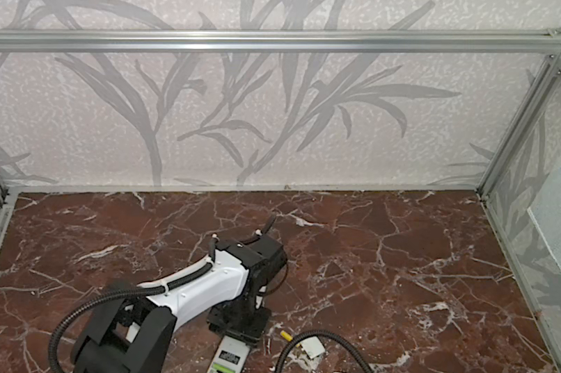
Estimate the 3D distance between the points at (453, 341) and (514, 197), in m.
0.43
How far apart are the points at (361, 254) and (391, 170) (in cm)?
27.0
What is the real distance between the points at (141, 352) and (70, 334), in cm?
47.6
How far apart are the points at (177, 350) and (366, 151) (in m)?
0.65
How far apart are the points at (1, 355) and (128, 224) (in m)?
0.39
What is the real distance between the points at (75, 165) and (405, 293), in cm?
81.0
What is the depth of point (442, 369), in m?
0.96
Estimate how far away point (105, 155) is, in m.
1.22
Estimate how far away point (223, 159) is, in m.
1.23
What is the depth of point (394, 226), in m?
1.18
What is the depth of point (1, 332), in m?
1.01
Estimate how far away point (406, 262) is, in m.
1.12
